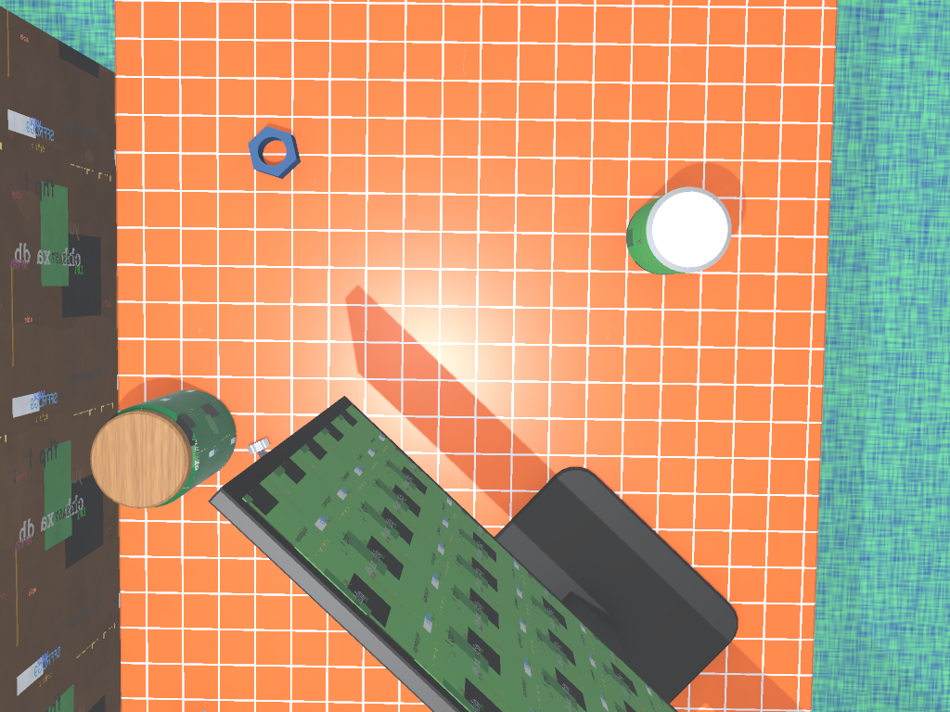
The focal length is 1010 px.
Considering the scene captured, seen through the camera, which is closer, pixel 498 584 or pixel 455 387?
pixel 498 584

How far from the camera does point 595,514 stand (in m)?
0.906

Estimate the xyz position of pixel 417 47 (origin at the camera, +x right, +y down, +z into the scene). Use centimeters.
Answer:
(-5.1, -27.2, 89.0)

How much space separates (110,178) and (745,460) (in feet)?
3.957

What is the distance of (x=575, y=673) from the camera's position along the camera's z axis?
62.4 cm

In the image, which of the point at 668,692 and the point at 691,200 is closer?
the point at 691,200

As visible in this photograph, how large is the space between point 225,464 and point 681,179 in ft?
1.573

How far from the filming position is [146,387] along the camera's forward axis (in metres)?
0.913

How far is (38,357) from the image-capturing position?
141.5 cm

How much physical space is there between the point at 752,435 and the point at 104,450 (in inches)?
21.66

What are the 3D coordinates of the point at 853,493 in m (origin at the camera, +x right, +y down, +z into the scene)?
(0.680, 0.248, 1.820)

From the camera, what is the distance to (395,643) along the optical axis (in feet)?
1.388

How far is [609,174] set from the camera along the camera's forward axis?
89.6 cm

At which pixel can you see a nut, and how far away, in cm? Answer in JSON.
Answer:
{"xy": [259, 148], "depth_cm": 88.2}

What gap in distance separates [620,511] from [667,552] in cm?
5.6

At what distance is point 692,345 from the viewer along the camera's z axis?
905 mm

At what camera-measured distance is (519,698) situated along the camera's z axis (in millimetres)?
494

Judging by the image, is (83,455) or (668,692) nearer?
(668,692)
